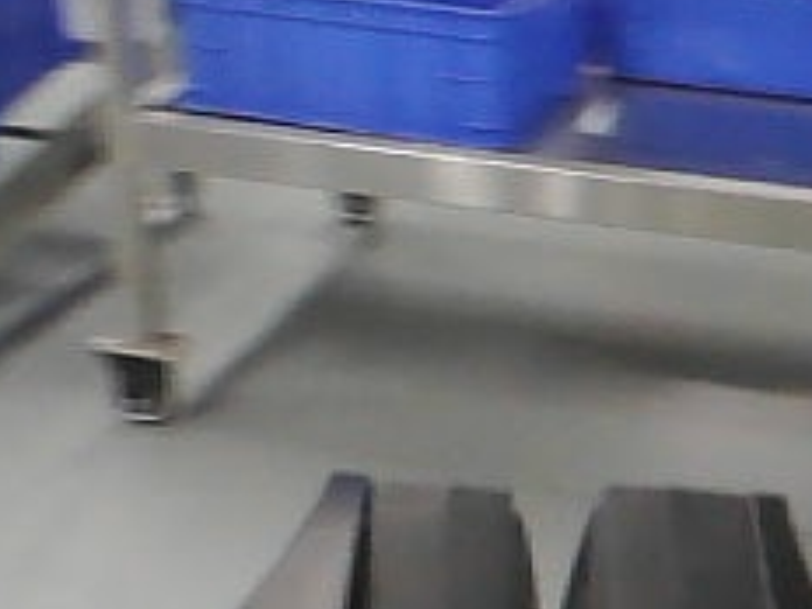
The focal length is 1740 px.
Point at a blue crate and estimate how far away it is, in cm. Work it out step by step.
Location: (313, 29)
Endpoints: (176, 11), (579, 60)
Span in pixels = √((579 - 176)² + (60 - 11)²) = 406 px
Actual span ≈ 47.4 cm
Distance = focal length × actual span / span in pixels = 1740 × 47.4 / 406 = 203.1 cm
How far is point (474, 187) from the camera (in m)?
1.864
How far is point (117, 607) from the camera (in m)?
1.724
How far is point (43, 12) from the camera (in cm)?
247.9
